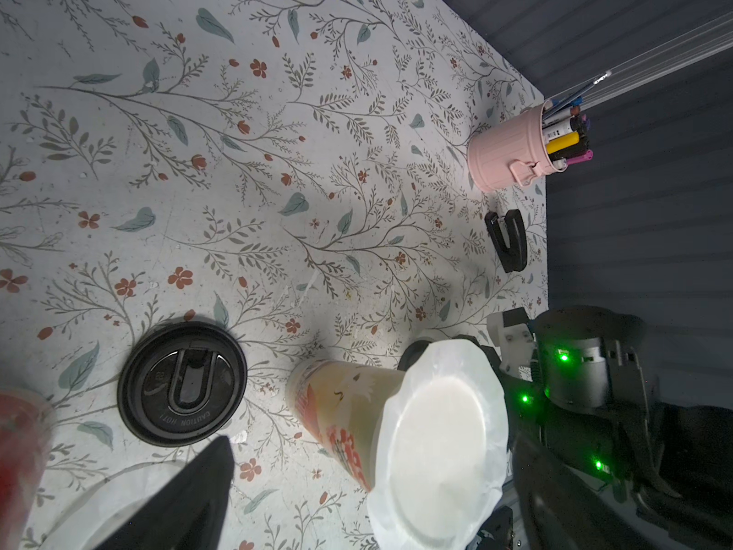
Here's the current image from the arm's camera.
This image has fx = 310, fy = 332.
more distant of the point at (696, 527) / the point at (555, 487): the point at (696, 527)
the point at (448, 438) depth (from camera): 18 cm
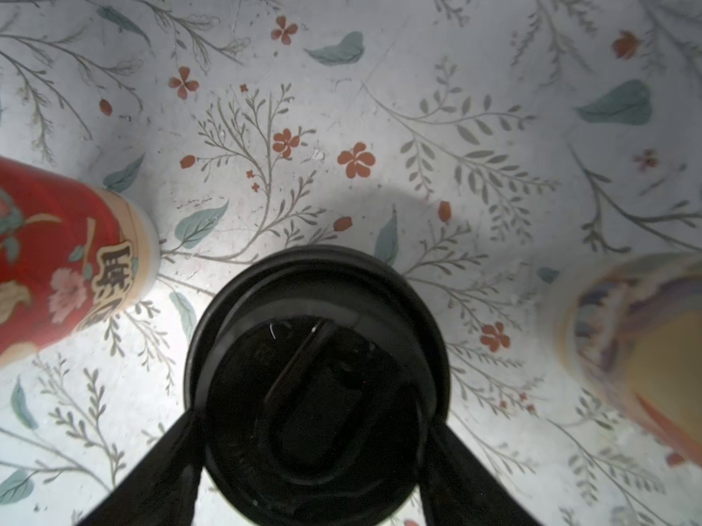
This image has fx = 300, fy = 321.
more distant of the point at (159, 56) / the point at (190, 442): the point at (159, 56)
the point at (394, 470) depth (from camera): 9 cm
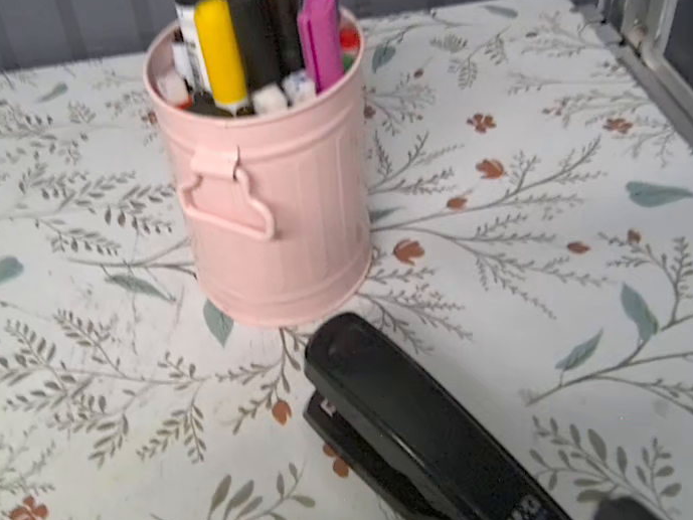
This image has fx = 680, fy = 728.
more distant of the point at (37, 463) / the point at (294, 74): the point at (37, 463)
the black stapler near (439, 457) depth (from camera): 23 cm
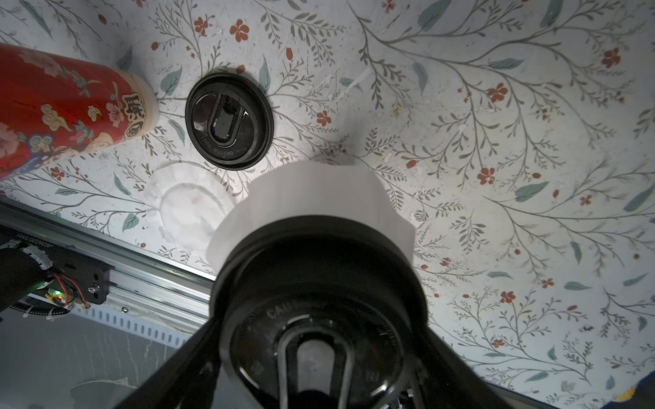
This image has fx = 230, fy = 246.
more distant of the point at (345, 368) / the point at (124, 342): the point at (124, 342)
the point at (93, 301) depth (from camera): 34 cm
